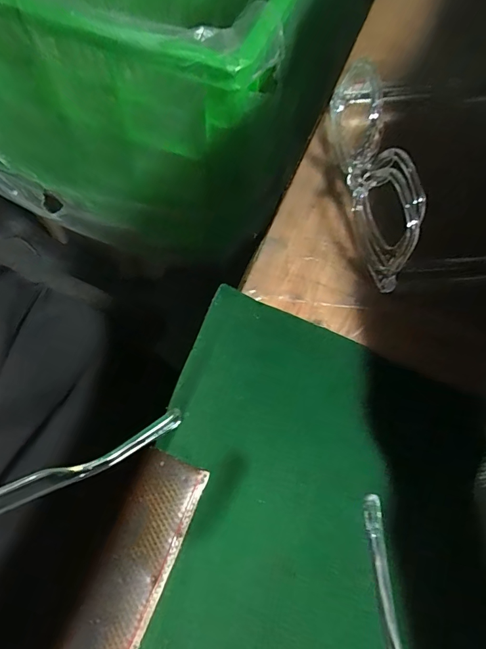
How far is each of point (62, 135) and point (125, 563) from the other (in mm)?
605

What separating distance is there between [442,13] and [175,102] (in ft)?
0.979

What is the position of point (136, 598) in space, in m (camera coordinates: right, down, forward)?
(-0.052, 0.133, 0.203)

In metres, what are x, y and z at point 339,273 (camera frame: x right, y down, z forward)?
(0.062, -0.033, 0.286)

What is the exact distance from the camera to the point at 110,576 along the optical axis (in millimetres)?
207

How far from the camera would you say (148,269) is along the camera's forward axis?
0.771m

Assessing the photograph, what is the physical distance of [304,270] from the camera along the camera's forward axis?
288 mm

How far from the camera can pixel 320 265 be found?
29.0 cm

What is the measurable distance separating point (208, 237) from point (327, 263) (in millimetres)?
408

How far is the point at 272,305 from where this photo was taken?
272 mm

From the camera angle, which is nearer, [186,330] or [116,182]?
[116,182]

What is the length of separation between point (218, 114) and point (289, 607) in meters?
0.479

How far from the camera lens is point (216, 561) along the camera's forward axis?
21.8 cm

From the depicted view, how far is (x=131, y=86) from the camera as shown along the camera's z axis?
504mm

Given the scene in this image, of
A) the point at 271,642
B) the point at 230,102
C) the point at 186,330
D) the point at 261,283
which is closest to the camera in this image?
the point at 271,642

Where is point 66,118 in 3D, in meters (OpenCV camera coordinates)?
(-0.243, -0.282, 0.594)

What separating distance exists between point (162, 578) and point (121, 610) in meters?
0.023

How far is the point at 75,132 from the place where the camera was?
60.8 centimetres

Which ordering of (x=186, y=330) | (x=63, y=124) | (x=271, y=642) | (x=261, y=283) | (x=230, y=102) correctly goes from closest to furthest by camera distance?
(x=271, y=642) → (x=261, y=283) → (x=230, y=102) → (x=63, y=124) → (x=186, y=330)

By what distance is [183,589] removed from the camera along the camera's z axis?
0.695ft

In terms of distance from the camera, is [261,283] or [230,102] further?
[230,102]

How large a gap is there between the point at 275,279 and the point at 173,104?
0.325 metres

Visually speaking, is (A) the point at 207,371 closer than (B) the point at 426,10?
Yes
